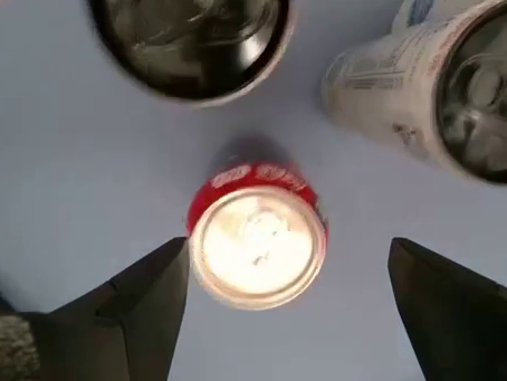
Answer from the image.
The sideways correction needed to align the end effector with the can seen at (258, 228) is ten millimetres to the left.
The approach-axis offset between the TCP and the can seen at (258, 228) is thirty-one millimetres.
